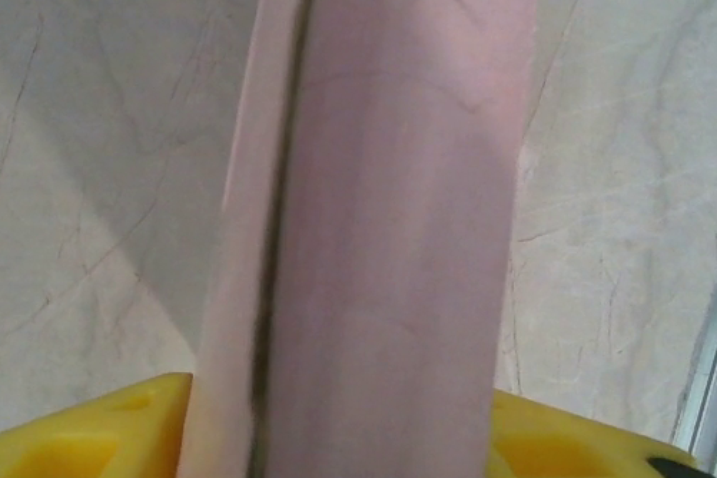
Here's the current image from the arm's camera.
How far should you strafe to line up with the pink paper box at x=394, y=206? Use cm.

0.9 centimetres to the right.

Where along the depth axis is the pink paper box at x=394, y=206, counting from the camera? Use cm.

6.0 centimetres.

